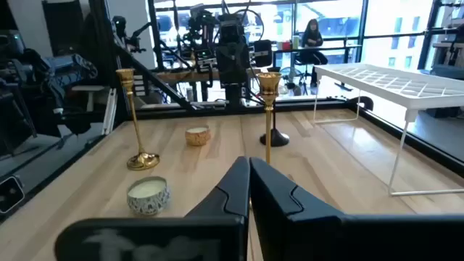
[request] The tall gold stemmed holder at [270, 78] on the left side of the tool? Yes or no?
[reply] no
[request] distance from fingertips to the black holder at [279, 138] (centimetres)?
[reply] about 43.7cm
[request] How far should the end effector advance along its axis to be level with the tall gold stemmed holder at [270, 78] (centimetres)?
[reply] about 18.0cm
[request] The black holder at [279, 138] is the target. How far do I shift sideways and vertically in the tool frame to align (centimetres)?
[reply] right: 9.9cm / down: 15.2cm
